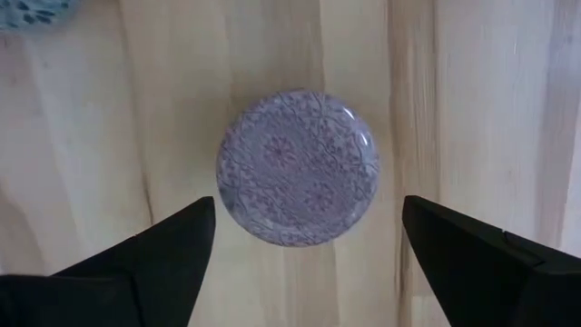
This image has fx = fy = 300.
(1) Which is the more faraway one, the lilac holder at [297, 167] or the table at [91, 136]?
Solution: the table
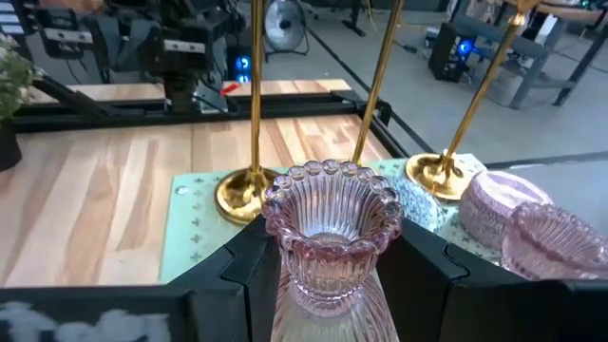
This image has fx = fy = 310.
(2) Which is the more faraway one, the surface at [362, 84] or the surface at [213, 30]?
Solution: the surface at [362, 84]
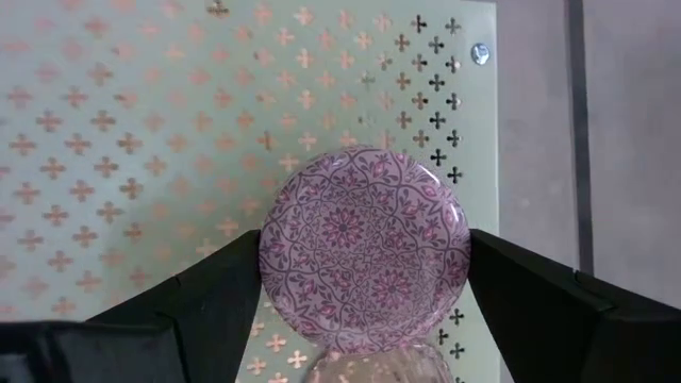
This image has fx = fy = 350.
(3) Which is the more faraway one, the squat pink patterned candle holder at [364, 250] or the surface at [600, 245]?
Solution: the surface at [600, 245]
